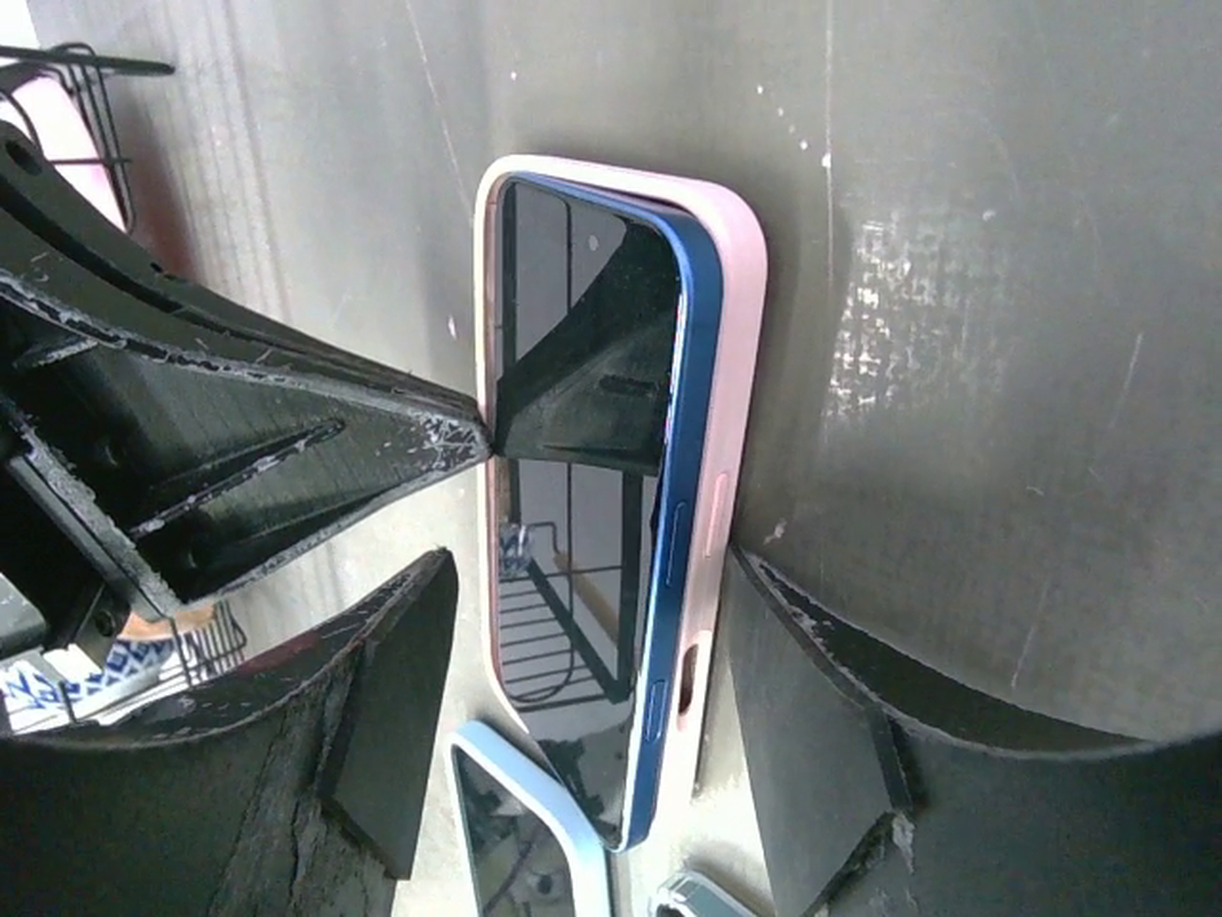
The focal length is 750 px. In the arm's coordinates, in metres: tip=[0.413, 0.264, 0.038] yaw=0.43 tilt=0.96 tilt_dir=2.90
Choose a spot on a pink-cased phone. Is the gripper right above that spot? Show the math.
Pink-cased phone: at (715, 205)
Where the gripper would land: (618, 555)
Error right in the picture ≈ 0.018 m
Error up in the picture ≈ 0.068 m
Picture right, in the arm's axes = (cos(yaw), sin(yaw)) = (cos(0.43), sin(0.43)) = (0.909, 0.417)
Picture up, in the arm's axes = (-sin(yaw), cos(yaw)) = (-0.417, 0.909)
Move = error right · picture right + error up · picture up = 0.018 · (0.909, 0.417) + 0.068 · (-0.417, 0.909) = (-0.012, 0.069) m
New position = tip + move = (0.413, 0.264) + (-0.012, 0.069) = (0.401, 0.333) m
Length of the move = √((-0.012)² + 0.069²) = 0.070 m
Lined up (within 0.02 m)? 0.070 ≥ 0.02, so no
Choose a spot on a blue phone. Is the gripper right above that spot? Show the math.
Blue phone: at (608, 277)
Where the gripper would land: (618, 555)
Error right in the picture ≈ -0.003 m
Error up in the picture ≈ 0.055 m
Picture right, in the arm's axes = (cos(yaw), sin(yaw)) = (cos(0.43), sin(0.43)) = (0.909, 0.417)
Picture up, in the arm's axes = (-sin(yaw), cos(yaw)) = (-0.417, 0.909)
Move = error right · picture right + error up · picture up = -0.003 · (0.909, 0.417) + 0.055 · (-0.417, 0.909) = (-0.026, 0.049) m
New position = tip + move = (0.413, 0.264) + (-0.026, 0.049) = (0.387, 0.313) m
Length of the move = √((-0.026)² + 0.049²) = 0.055 m
Lined up (within 0.02 m)? 0.055 ≥ 0.02, so no
